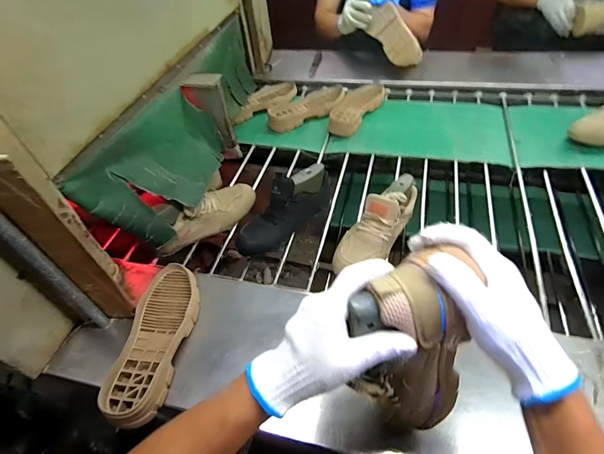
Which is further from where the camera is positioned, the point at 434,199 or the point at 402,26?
the point at 434,199

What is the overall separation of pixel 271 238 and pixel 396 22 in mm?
844

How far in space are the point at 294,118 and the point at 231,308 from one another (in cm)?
63.3

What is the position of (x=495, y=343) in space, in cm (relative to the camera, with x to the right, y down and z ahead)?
(17.0, 10.2, 31.4)

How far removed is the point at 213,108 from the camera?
86.3cm

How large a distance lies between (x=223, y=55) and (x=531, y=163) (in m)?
0.859

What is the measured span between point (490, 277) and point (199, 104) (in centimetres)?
76.0

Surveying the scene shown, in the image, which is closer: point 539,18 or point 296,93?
point 296,93

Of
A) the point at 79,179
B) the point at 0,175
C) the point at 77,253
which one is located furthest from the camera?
the point at 79,179

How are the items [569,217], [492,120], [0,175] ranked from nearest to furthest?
1. [0,175]
2. [492,120]
3. [569,217]

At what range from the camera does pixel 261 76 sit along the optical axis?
1.232m

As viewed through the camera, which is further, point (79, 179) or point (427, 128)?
point (427, 128)

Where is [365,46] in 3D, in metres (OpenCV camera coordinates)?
(0.249, -0.711, 1.408)

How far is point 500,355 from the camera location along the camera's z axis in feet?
1.040

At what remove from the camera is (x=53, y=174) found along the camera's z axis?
0.556m

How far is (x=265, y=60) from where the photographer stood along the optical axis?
4.034 ft

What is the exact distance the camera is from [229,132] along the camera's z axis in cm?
91.8

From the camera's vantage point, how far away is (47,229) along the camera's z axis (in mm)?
470

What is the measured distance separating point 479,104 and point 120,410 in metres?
1.158

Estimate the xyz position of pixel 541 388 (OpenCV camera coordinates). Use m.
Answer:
(0.203, 0.137, 0.303)

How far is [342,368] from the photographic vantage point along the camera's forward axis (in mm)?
328

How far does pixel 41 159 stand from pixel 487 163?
0.920m

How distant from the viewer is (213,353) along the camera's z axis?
609 mm
